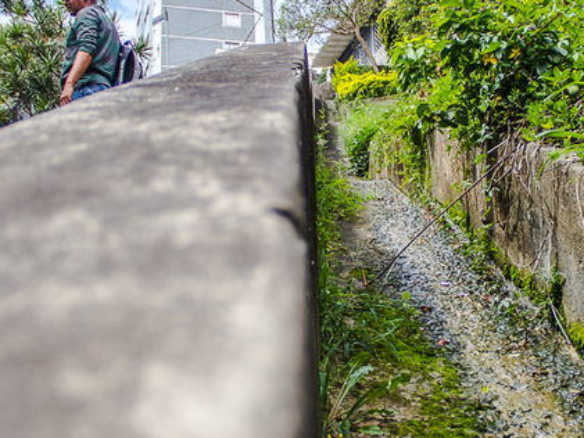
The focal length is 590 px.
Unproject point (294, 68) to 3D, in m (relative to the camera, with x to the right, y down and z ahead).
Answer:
(0.01, -0.34, 1.33)

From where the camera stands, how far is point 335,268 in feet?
12.5

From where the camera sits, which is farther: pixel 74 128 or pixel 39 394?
pixel 74 128

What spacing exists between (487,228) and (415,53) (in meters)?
1.26

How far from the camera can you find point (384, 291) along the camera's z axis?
3594mm

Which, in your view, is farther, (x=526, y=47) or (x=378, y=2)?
(x=378, y=2)

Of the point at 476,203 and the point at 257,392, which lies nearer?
the point at 257,392

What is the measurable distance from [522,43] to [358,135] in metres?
5.82

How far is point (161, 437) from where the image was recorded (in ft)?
0.74

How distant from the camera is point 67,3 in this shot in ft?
17.1

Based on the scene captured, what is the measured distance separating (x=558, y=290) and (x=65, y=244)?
9.44ft

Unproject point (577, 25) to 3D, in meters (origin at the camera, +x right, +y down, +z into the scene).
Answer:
(1.55, -1.06, 2.99)

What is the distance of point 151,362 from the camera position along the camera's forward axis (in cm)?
25

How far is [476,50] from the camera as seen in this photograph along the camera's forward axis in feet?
11.5

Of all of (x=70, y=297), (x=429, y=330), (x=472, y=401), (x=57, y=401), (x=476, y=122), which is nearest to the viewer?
(x=57, y=401)

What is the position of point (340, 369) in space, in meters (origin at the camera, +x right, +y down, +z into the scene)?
(0.21, 0.62, 2.41)

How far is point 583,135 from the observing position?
2.38 m

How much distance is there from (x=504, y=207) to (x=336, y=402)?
2.12 meters

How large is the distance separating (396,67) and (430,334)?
1963 mm

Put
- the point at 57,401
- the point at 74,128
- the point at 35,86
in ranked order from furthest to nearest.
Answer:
1. the point at 35,86
2. the point at 74,128
3. the point at 57,401

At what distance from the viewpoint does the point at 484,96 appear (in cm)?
358

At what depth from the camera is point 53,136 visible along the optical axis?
558 mm

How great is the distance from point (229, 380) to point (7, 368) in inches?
3.5
